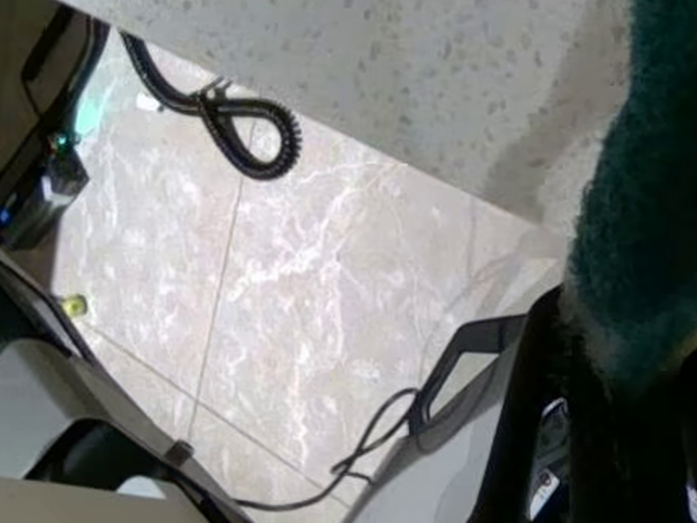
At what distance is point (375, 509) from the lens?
1.10 metres

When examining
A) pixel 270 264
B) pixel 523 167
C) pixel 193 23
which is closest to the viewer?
pixel 523 167

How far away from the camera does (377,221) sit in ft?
4.61

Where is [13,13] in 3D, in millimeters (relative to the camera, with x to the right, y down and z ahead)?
(-501, -370, 1743)

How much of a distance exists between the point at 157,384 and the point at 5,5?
0.63 metres

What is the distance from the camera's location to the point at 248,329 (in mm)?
1559

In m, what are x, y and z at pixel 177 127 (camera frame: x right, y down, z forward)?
(-0.244, -0.190, 1.618)

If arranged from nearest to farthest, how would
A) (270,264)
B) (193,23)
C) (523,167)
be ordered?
(523,167) < (193,23) < (270,264)

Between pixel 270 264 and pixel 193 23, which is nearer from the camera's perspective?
pixel 193 23

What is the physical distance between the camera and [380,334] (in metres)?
1.41

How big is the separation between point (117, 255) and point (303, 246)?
375 millimetres

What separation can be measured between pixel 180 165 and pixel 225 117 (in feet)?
0.39

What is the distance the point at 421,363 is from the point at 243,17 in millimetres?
1033

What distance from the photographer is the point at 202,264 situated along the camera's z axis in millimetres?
1606

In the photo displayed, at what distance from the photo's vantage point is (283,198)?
1504 millimetres

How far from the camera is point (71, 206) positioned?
177.4cm

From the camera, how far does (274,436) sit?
153.8cm

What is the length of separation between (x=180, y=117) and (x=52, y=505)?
129.5cm

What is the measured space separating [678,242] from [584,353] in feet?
0.06

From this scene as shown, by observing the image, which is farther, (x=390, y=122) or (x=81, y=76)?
(x=81, y=76)

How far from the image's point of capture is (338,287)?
57.14 inches

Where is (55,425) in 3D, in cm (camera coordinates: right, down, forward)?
(-12.0, 6.9, 45.6)
